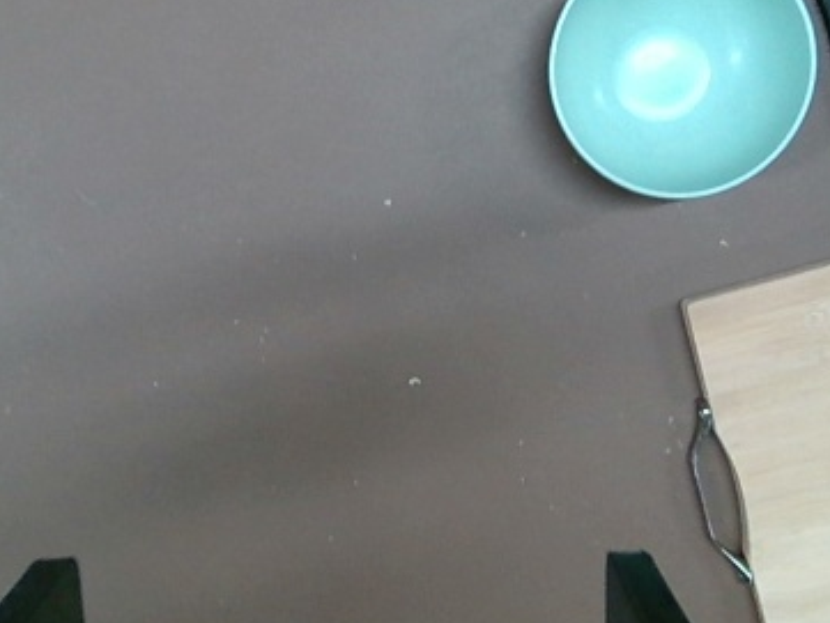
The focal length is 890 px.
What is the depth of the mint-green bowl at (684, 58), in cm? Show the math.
Actual span ~ 13.2 cm
Edges: (550, 65), (815, 65)
Apparent span = 815 - 550 = 265 px
Depth = focal length * actual span / apparent span = 890 * 13.2 / 265 = 44.3 cm
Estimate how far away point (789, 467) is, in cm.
51.2
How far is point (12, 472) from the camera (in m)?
0.56
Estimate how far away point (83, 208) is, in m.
0.54
